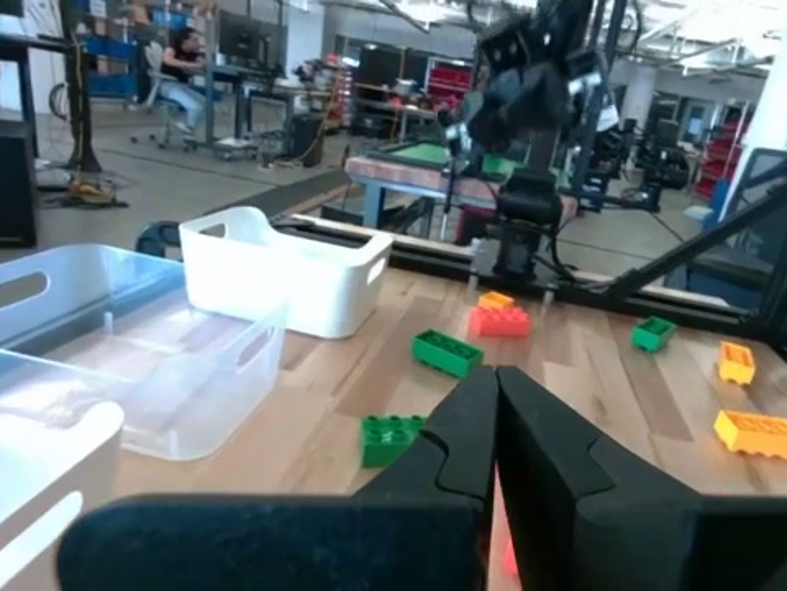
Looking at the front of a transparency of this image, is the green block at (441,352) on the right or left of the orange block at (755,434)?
left
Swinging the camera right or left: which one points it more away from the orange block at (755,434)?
left
